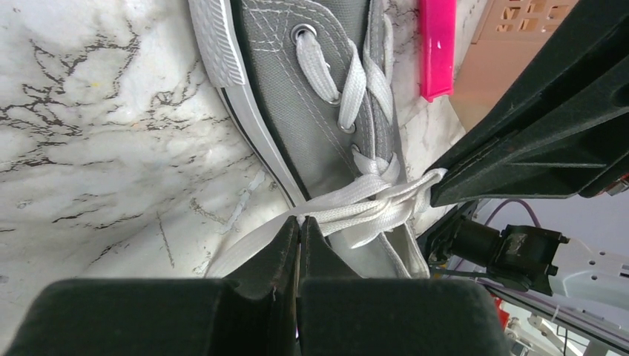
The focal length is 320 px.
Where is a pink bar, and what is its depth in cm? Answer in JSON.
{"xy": [438, 87], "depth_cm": 28.0}
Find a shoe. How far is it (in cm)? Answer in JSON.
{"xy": [304, 90], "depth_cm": 13.6}
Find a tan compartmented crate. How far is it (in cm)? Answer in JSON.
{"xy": [518, 24], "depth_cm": 32.3}
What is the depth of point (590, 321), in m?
0.668
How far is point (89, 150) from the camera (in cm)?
11.4
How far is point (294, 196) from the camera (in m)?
0.181
